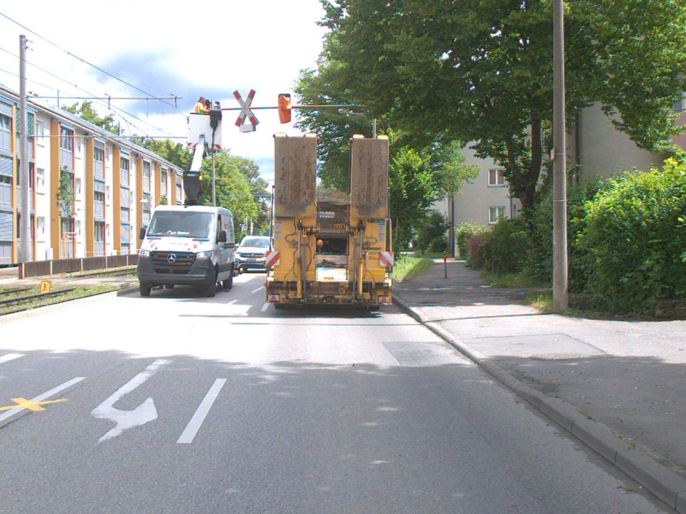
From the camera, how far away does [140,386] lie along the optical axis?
362 inches

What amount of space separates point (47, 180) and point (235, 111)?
23.9 metres

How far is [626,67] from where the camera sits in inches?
799

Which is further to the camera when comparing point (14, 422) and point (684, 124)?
point (684, 124)

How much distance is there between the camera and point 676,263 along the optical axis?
1514cm

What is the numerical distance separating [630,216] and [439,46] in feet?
25.8

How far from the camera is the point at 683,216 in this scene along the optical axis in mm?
15458

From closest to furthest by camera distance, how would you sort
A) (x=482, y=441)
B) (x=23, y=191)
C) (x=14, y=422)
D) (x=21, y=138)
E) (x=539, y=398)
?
(x=482, y=441) < (x=14, y=422) < (x=539, y=398) < (x=23, y=191) < (x=21, y=138)

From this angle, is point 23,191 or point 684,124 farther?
point 23,191

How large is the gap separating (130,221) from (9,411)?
61244 millimetres

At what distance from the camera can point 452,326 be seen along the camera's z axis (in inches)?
591

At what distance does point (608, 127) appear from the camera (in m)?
26.6

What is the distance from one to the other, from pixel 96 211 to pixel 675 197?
162 ft

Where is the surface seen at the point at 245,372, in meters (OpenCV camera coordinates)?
(-1.13, 1.29, 10.17)

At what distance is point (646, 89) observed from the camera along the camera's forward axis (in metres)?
22.3

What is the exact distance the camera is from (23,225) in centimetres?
3852

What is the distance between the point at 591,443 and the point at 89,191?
181 ft

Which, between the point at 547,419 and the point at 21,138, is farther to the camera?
the point at 21,138

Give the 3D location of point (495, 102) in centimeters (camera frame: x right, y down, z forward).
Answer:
(474, -456, 2695)

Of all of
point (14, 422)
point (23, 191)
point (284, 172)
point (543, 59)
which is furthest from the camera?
point (23, 191)

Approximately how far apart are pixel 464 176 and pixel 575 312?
4166 cm

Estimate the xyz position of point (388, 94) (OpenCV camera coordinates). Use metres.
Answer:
(1.37, -4.65, 26.01)

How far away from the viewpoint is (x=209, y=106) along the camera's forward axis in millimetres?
31033
